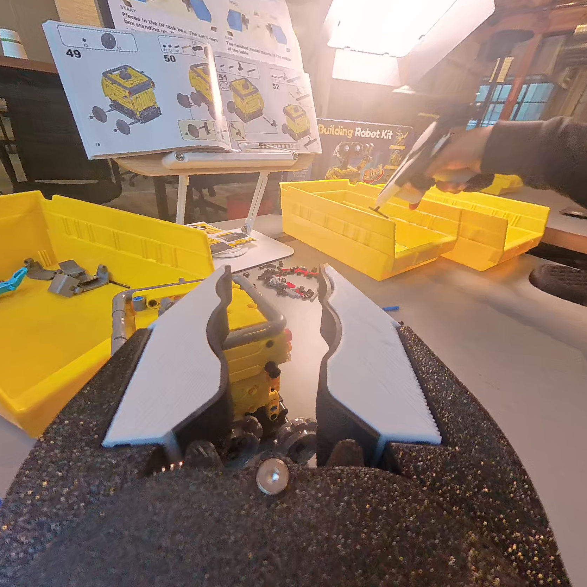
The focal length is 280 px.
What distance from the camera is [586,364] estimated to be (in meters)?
0.34

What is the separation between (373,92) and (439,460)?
853 millimetres

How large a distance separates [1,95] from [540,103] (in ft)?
23.41

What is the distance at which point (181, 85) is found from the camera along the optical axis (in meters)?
0.33

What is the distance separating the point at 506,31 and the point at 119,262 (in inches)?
258.45

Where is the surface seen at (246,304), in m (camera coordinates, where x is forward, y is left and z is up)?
(0.184, 0.032, -0.008)

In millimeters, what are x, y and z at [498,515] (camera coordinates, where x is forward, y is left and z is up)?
(52, -36, -40)

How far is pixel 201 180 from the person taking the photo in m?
2.35

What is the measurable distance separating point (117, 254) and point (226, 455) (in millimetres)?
311

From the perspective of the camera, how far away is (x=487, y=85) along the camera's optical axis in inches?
184.22

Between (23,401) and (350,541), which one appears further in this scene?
(23,401)

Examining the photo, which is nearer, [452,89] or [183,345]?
[183,345]

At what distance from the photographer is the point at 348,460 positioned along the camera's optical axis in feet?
0.19

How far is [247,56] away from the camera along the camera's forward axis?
1.355ft

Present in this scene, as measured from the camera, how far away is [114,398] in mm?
68

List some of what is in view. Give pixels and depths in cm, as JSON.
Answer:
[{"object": "yellow brick-built vehicle model", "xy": [253, 346], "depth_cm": 16.1}, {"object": "kit box", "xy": [356, 149], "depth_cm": 71.3}, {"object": "open instruction booklet", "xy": [177, 94], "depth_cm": 33.1}]

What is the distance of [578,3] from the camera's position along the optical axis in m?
4.56

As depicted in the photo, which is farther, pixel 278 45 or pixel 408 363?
pixel 278 45
